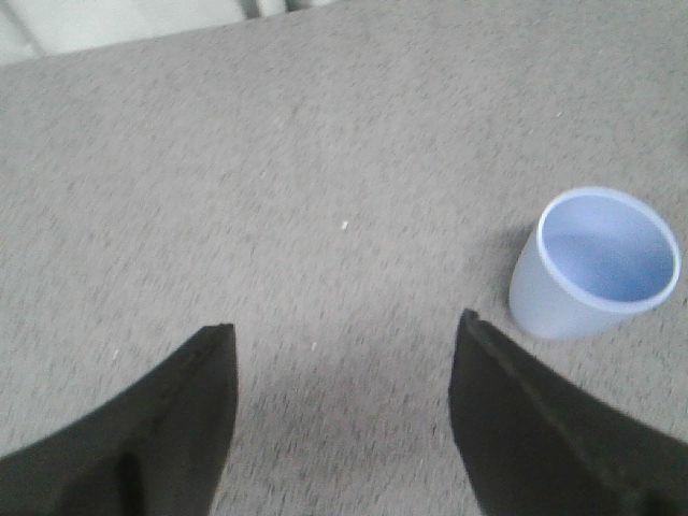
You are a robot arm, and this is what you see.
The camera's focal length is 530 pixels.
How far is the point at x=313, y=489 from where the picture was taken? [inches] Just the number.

13.1

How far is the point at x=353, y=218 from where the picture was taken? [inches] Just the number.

16.8

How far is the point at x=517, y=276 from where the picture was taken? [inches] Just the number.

13.5

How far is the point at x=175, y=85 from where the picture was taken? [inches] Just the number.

19.4

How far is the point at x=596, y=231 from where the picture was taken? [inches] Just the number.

13.3

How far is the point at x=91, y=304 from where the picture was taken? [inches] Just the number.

15.4

